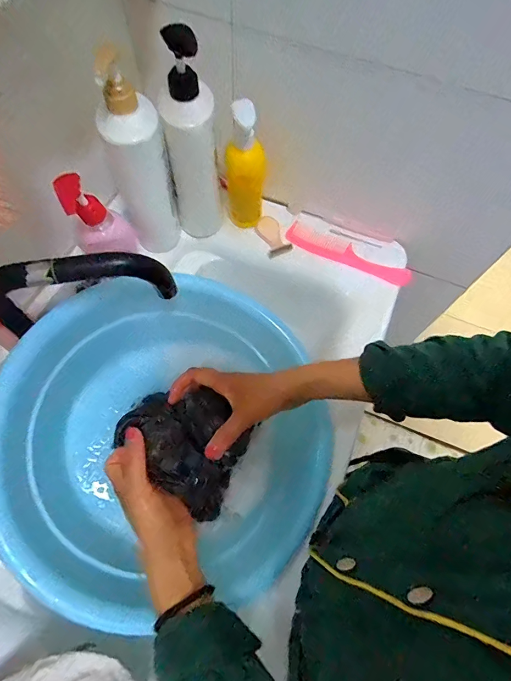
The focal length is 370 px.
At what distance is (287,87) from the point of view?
516 millimetres

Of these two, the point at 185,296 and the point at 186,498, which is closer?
the point at 186,498

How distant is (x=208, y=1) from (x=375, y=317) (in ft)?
1.605

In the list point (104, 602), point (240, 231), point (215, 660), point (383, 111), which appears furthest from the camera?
point (240, 231)

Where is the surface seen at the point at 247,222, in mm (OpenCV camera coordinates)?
(-14, -201, 627)

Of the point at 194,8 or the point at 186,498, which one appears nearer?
the point at 186,498

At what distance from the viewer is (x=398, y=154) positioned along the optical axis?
548mm

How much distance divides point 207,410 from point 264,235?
33.8cm

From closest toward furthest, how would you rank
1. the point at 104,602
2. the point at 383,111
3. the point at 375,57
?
1. the point at 104,602
2. the point at 375,57
3. the point at 383,111

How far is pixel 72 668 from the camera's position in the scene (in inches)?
12.82

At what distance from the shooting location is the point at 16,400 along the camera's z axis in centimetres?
39.7

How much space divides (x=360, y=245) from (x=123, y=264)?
1.375ft

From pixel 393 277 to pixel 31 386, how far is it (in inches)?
20.76

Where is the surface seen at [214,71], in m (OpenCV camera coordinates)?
(-0.059, -0.383, 0.523)

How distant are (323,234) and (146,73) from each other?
0.358 meters

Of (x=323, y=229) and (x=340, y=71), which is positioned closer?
(x=340, y=71)

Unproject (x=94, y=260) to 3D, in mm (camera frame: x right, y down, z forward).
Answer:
(-147, -73, 335)

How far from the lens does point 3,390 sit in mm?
387

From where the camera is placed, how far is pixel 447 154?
20.40 inches

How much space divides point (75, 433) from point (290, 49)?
0.577 m

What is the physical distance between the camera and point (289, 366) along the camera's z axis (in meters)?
0.530

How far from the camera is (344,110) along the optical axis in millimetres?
513

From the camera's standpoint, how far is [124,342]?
0.541 m
